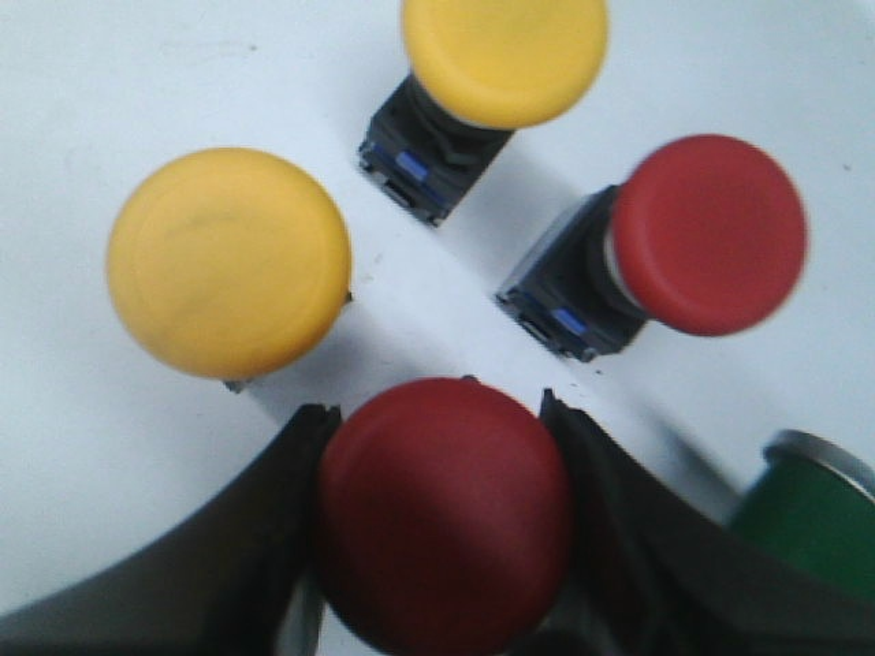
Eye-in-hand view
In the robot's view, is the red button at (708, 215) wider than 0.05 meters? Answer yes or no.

no

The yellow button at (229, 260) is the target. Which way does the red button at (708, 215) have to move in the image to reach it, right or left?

left

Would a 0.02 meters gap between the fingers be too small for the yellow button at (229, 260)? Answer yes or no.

yes

